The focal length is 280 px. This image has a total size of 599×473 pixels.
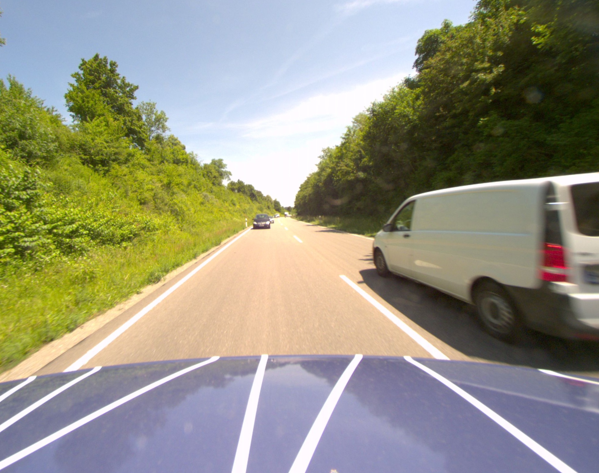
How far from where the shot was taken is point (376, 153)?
22.9 m

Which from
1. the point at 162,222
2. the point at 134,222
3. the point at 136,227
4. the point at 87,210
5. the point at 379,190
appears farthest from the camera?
the point at 379,190

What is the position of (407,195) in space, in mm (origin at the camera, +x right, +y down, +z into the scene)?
(7405, -2920, 20601)

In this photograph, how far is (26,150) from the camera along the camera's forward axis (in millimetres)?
14059

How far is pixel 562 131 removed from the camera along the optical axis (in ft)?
38.0

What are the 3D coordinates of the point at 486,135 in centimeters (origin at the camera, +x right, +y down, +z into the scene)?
(921, -511, 1492)

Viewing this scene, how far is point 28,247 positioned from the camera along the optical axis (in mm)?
7288

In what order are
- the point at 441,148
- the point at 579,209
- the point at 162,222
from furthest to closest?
the point at 162,222, the point at 441,148, the point at 579,209

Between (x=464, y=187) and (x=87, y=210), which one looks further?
(x=464, y=187)

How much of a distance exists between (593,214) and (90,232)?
13.8 metres

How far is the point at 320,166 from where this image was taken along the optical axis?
54977 millimetres

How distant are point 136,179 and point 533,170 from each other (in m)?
26.6

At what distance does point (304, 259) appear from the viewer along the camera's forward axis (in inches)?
393

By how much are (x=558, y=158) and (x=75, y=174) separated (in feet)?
88.3

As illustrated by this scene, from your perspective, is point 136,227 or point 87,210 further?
point 136,227

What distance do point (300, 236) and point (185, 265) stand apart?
1070 centimetres

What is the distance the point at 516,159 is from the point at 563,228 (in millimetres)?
11849

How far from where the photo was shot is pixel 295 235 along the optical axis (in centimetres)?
1980

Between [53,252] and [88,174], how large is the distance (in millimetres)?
13576

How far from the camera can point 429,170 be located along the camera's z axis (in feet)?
59.1

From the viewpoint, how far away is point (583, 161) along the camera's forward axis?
10980 mm

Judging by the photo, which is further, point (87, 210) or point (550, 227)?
point (87, 210)

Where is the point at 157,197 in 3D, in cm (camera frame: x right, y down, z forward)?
(-1273, -339, 2319)
